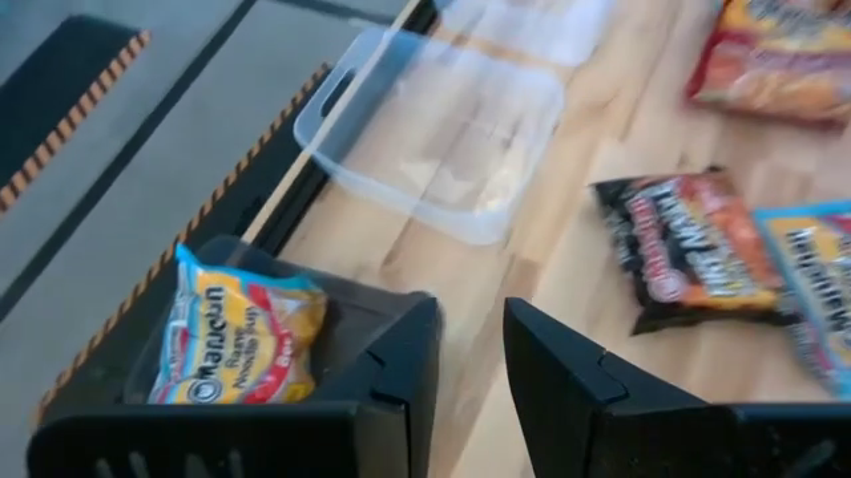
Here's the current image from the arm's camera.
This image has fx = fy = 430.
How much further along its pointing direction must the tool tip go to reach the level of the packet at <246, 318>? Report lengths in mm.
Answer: Approx. 172 millimeters.
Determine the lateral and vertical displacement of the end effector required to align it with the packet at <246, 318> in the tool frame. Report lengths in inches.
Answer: Left by 5.5 inches; down by 3.9 inches.
